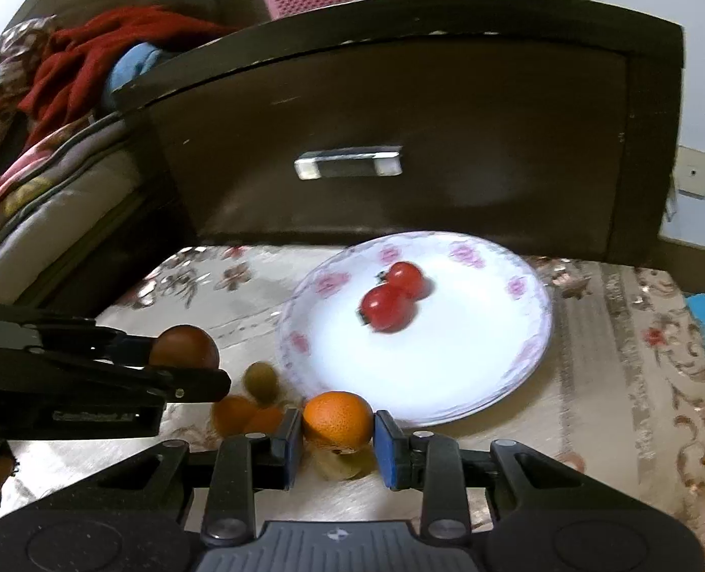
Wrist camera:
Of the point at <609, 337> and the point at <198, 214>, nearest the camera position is the point at <609, 337>.
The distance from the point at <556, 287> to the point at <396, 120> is 18.3 centimeters.
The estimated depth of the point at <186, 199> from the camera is 40.8 centimeters.
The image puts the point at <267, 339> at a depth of 29.4 centimeters.
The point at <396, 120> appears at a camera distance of 27.8 centimeters.
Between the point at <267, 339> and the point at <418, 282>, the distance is 12.7 centimeters.
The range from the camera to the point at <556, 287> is 27.1 centimeters.
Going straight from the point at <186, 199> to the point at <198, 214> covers 2.4 centimeters.
